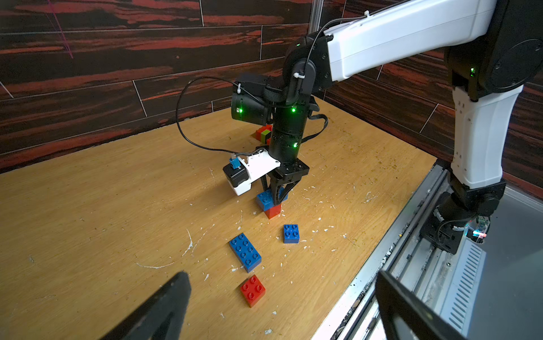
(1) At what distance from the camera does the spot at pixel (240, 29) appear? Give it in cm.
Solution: ~65.9 centimetres.
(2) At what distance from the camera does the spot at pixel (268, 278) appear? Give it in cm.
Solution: ~35.0 centimetres.
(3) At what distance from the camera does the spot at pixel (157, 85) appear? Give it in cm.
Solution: ~57.7 centimetres.
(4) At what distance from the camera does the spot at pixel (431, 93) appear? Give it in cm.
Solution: ~64.8 centimetres.
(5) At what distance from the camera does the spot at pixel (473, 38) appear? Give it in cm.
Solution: ~23.6 centimetres.
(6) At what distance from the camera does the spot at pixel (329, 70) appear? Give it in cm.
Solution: ~26.0 centimetres.
